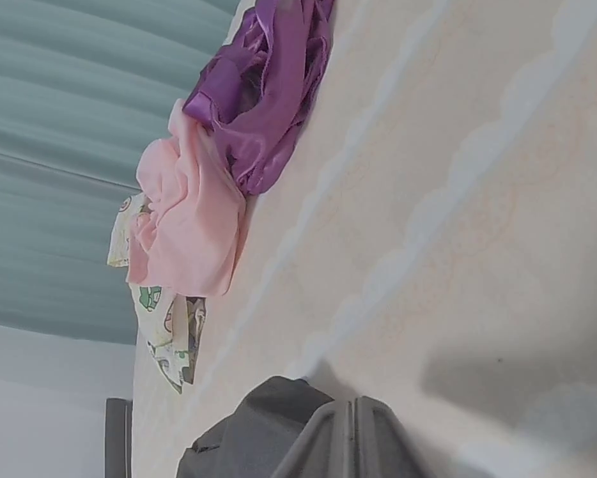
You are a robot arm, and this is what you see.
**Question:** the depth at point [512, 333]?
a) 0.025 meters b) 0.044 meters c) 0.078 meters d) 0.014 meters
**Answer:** c

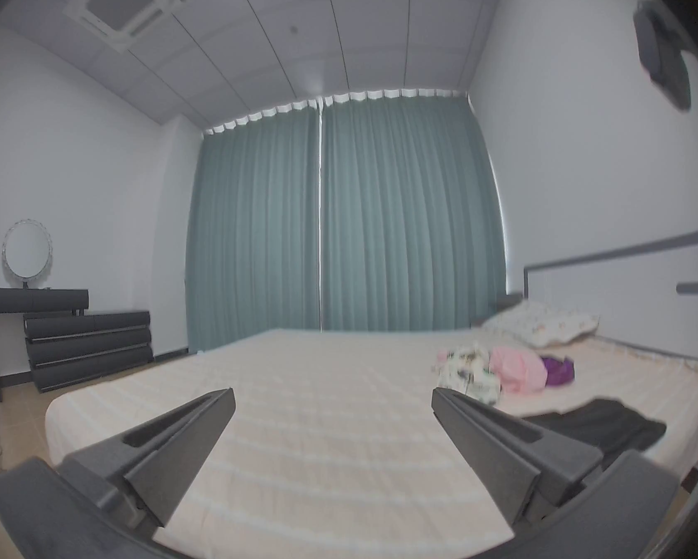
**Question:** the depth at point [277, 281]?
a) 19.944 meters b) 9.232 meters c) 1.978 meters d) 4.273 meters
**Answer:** c

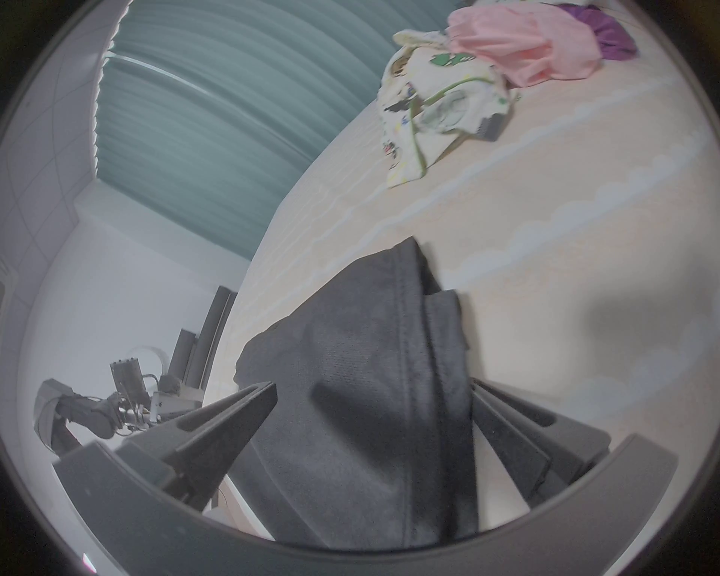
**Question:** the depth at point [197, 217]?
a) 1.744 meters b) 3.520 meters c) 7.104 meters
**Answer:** a

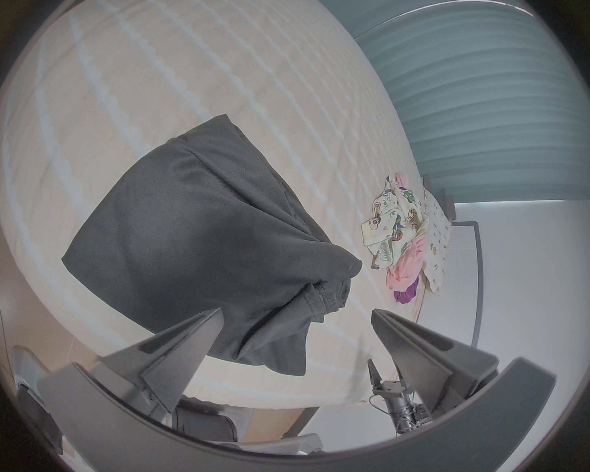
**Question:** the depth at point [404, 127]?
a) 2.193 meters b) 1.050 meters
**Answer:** b

